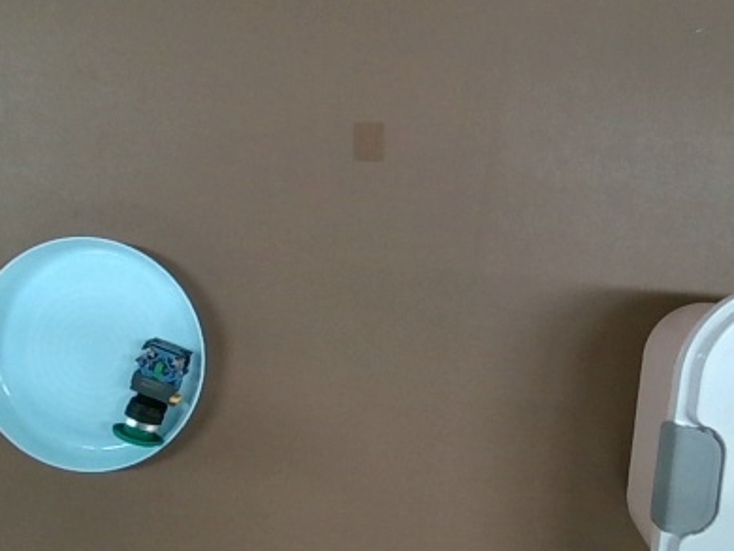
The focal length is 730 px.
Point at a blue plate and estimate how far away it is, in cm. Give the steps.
Pixel: (66, 318)
Opposite edges: (86, 237), (86, 471)
Size in pixels = 471 - 237 = 234 px
Physical size ≈ 18.4 cm
Distance from the camera = focal length × physical size / size in pixels = 730 × 18.4 / 234 = 57.4 cm
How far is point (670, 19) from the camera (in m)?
0.555
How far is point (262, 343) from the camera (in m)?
0.581
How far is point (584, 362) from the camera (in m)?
0.578
